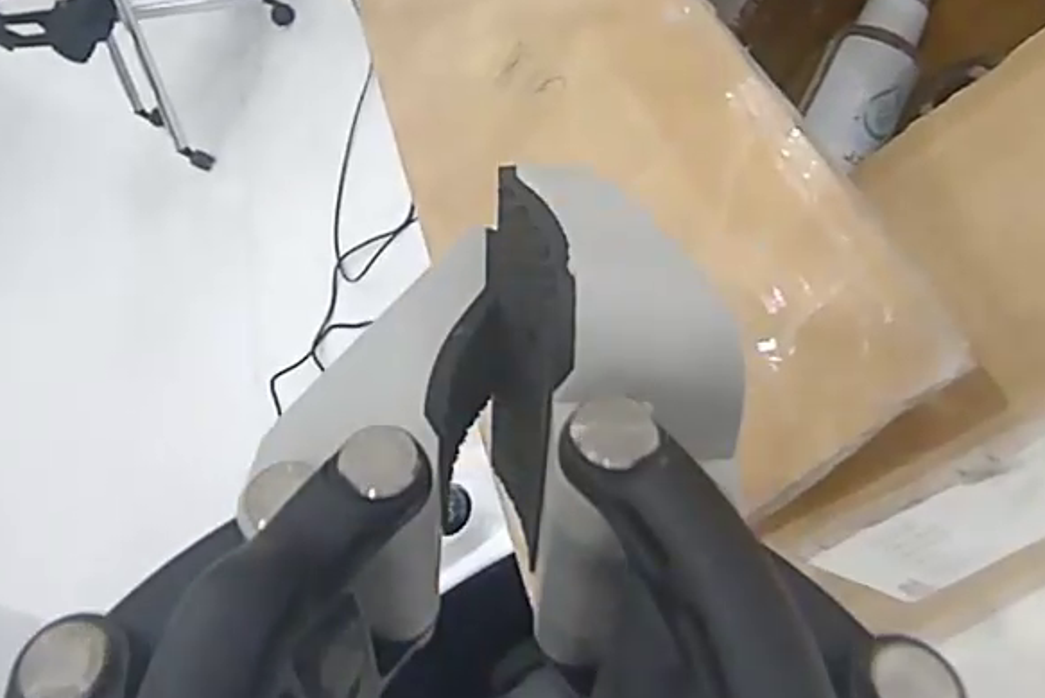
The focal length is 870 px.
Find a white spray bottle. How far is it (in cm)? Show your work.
Position in the image: (888, 42)
Edges: (841, 36), (918, 75)
Span in the image = √((918 − 841)² + (75 − 36)²) = 86 px
Physical span ≈ 3.4 cm
Depth = focal length × physical span ÷ span in the image = 870 × 3.4 ÷ 86 = 34.4 cm
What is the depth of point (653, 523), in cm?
7.8
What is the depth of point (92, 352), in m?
2.314
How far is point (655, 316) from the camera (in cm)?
9.9
